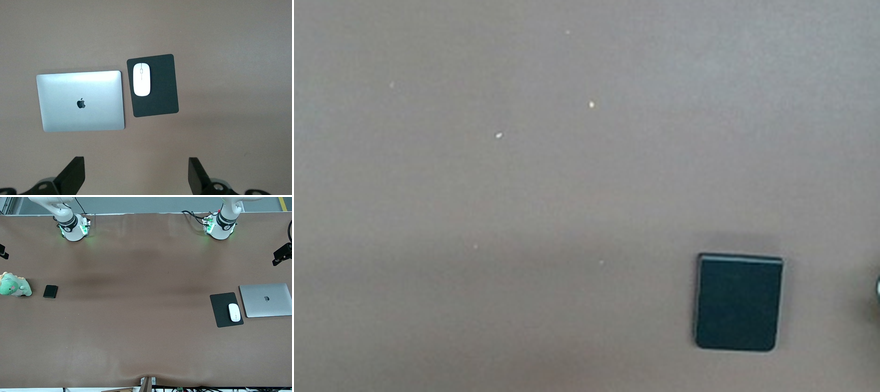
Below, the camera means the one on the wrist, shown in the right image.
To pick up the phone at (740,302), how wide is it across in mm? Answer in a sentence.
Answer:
That'd be about 73 millimetres.
